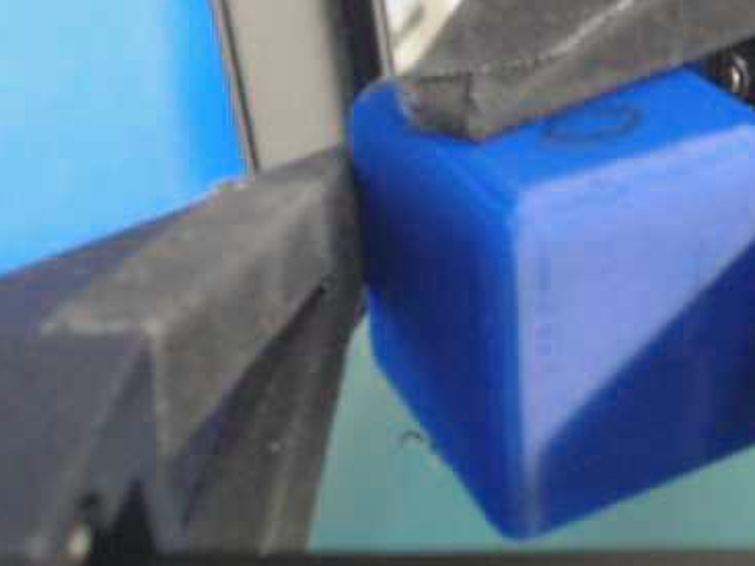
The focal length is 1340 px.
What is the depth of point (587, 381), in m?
0.12
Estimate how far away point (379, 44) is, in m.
0.79
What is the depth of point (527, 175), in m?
0.12
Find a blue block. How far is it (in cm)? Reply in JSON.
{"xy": [564, 301], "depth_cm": 12.0}
